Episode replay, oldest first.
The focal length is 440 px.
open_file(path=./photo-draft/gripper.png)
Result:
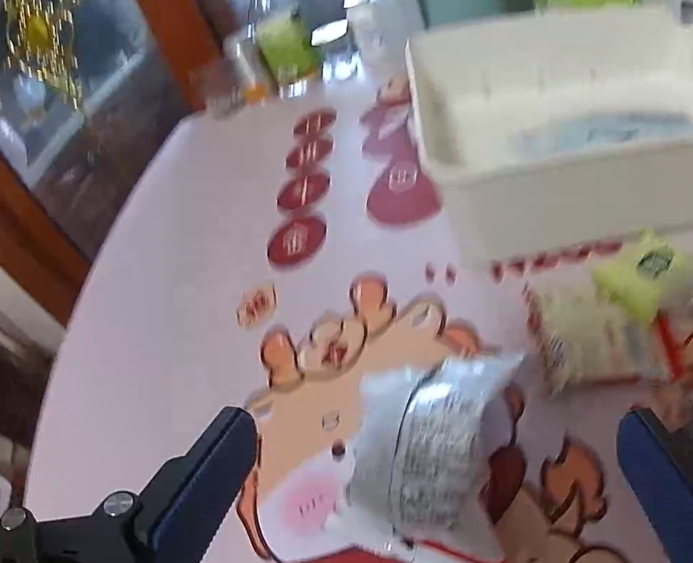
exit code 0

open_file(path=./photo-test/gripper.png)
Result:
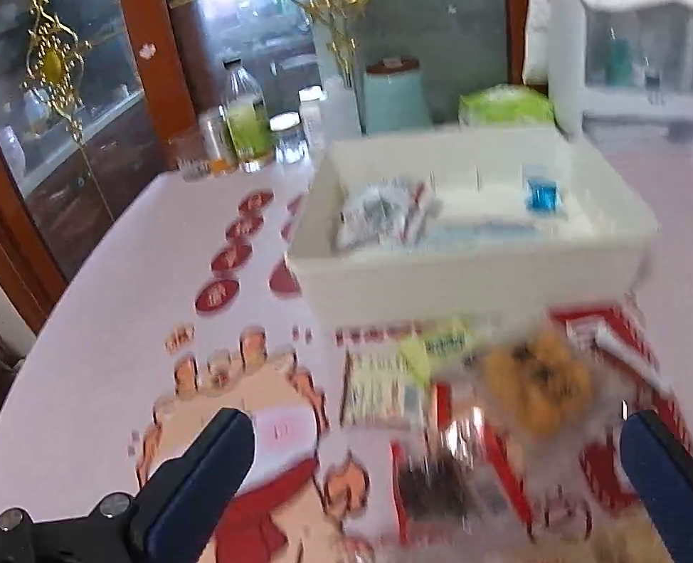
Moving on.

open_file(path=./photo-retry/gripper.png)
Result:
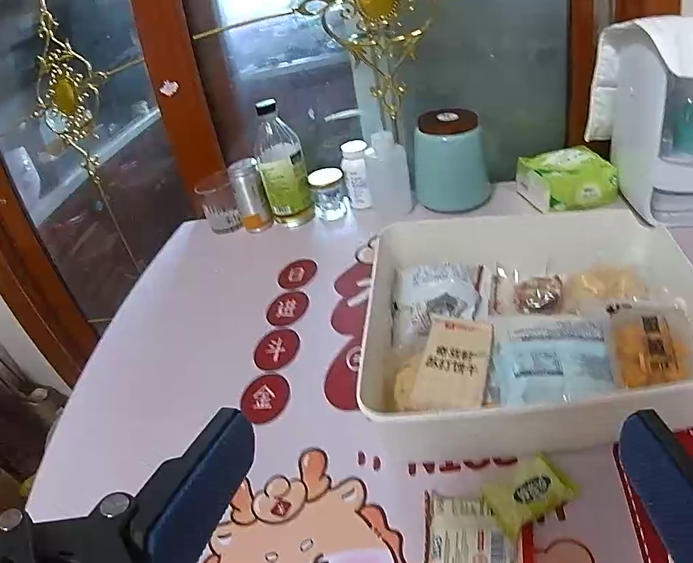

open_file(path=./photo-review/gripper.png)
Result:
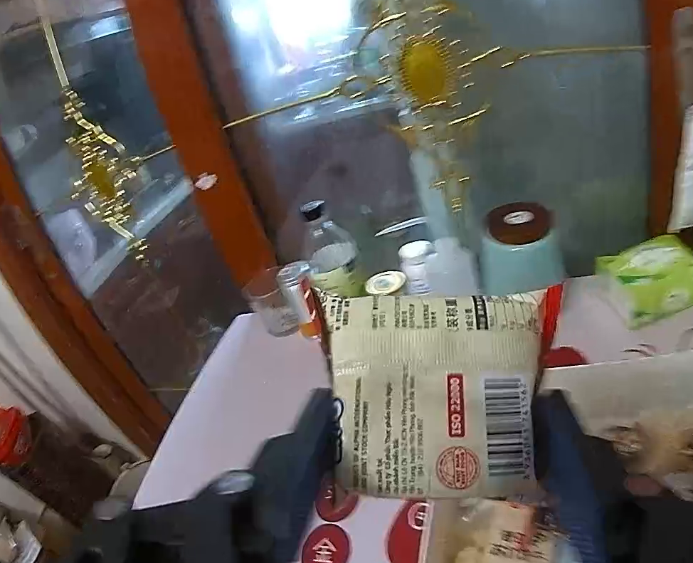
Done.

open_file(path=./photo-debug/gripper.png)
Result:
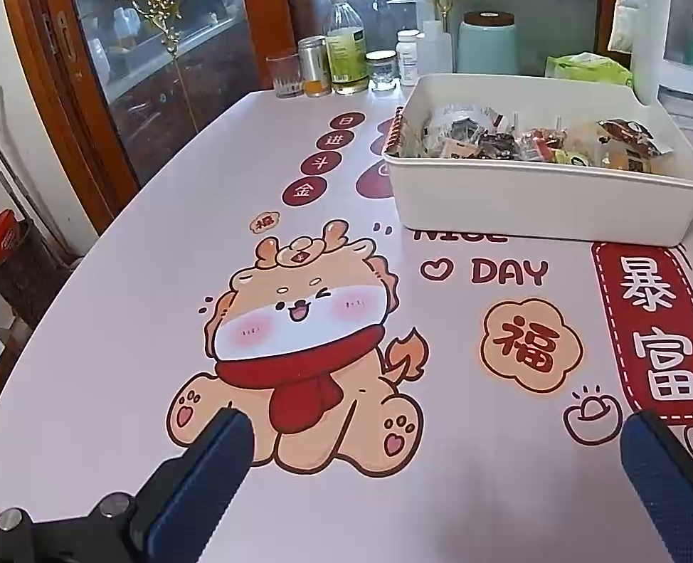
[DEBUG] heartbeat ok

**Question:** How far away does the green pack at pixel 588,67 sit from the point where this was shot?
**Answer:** Roughly 57.0 centimeters from the viewpoint.

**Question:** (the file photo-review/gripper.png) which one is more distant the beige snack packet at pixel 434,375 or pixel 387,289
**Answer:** Pixel 387,289.

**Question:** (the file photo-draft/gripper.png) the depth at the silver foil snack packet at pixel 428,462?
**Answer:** I'd estimate 16.5 centimeters.

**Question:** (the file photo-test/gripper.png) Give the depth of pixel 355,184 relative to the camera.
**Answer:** 55.2 centimeters.

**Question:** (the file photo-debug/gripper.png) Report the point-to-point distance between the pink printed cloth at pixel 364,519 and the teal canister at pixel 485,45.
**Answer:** Around 68.3 centimeters, point to point.

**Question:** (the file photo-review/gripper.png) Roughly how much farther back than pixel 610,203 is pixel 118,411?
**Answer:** That's about 65.7 centimeters.

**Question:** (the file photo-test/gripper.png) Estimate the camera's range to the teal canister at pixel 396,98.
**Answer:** Approximately 63.3 centimeters.

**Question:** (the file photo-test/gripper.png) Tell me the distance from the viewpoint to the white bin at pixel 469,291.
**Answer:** Looks like 34.8 centimeters.

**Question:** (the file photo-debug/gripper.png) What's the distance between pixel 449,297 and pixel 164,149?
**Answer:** They're about 106.5 centimeters apart.

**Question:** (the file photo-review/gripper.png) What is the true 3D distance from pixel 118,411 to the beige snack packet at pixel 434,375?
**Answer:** Straight line: 137.9 centimeters.

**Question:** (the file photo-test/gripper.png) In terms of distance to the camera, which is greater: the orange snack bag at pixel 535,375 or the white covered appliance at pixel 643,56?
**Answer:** The farther one is the white covered appliance.

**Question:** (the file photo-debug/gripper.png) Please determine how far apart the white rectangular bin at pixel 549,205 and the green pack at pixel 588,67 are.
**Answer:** ~40.7 centimeters

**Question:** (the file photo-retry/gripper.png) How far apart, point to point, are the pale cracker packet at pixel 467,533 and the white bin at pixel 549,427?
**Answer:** ~10.1 centimeters

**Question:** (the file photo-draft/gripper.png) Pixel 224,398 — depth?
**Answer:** Estimated at 29.2 centimeters.

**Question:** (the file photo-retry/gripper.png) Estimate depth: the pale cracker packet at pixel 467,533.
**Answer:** Somewhere near 27.2 centimeters.

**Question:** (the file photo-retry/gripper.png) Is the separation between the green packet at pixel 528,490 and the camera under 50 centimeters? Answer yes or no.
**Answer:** yes

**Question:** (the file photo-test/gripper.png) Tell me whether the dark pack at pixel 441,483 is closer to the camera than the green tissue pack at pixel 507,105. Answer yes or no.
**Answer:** yes

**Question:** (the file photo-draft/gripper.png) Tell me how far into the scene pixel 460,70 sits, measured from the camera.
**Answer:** Looks like 39.2 centimeters.

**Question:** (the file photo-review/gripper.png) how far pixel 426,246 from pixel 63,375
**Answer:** They're about 125.9 centimeters apart.

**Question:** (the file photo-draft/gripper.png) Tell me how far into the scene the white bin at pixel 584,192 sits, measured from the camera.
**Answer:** Around 21.8 centimeters.

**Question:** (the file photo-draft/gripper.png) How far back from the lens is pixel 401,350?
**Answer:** About 26.5 centimeters from the camera.

